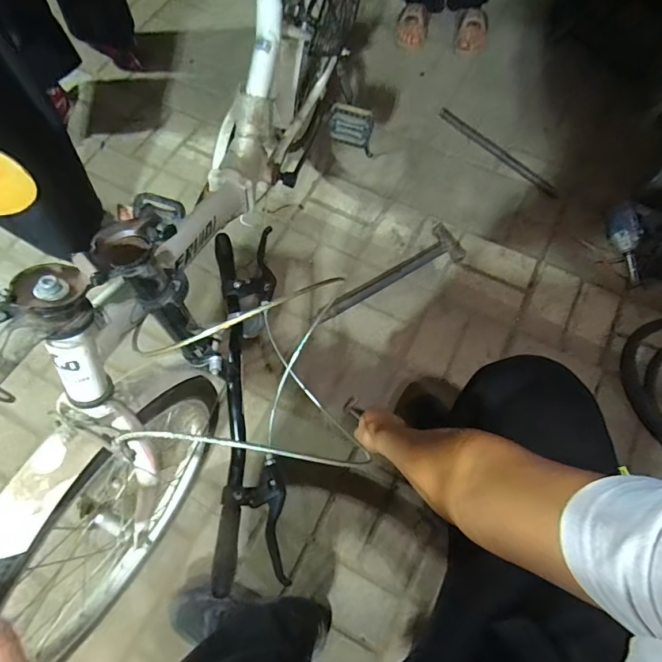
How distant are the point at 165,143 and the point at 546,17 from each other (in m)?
1.17

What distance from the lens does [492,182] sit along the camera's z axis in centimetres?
104.2

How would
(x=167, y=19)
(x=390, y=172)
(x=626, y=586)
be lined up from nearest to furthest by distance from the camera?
1. (x=626, y=586)
2. (x=390, y=172)
3. (x=167, y=19)

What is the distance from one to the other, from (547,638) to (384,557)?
465 millimetres

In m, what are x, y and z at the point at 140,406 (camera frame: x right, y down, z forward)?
(-0.207, 0.082, 0.464)

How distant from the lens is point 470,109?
119.2cm

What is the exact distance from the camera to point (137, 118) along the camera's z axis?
120.2 centimetres

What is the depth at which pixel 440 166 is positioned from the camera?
1.11 metres

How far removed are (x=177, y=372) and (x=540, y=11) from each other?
1506 mm

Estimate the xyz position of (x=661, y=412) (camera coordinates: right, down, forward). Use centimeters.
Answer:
(65.0, 16.0, 83.8)

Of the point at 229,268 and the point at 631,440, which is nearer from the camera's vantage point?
the point at 229,268

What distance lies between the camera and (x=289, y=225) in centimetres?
104.2

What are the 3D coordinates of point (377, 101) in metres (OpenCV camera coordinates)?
(0.127, -0.624, 1.155)

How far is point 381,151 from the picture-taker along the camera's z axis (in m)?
1.11

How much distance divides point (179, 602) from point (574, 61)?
162.7 centimetres

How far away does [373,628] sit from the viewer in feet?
2.52

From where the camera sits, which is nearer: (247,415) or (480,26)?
(247,415)

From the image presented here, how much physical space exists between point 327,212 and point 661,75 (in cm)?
85.5

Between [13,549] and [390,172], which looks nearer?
[13,549]

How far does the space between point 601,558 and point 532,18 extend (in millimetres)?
1585

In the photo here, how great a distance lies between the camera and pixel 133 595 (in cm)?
81.0

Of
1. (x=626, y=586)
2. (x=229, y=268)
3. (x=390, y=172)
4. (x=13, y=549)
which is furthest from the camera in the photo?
(x=390, y=172)

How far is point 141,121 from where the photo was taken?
1.21 meters
